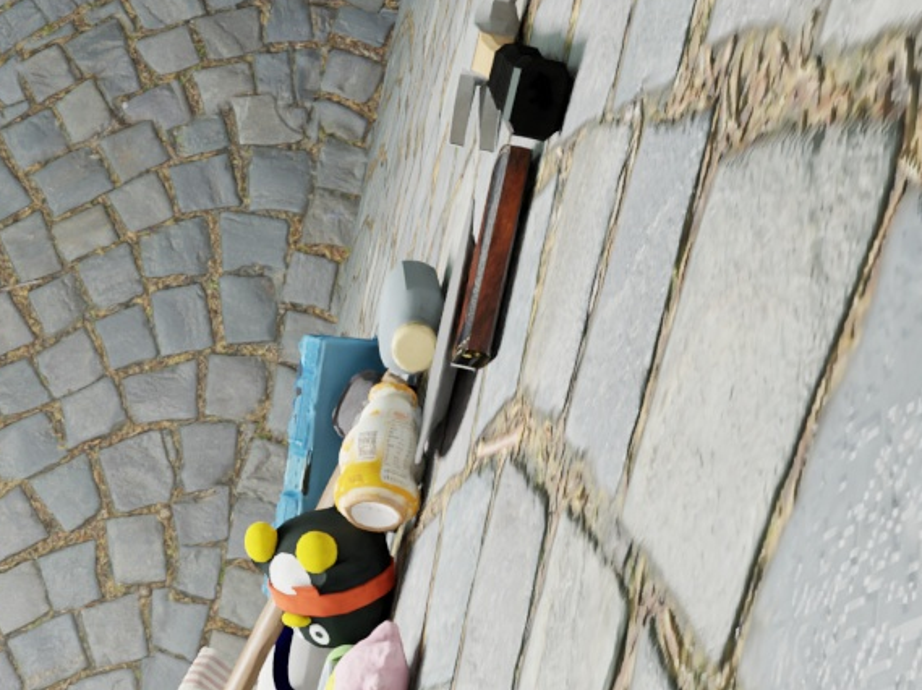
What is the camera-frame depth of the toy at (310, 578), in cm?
111.5
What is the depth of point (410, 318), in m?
1.14
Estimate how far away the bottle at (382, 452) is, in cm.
107.4
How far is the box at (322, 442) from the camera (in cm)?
129.3
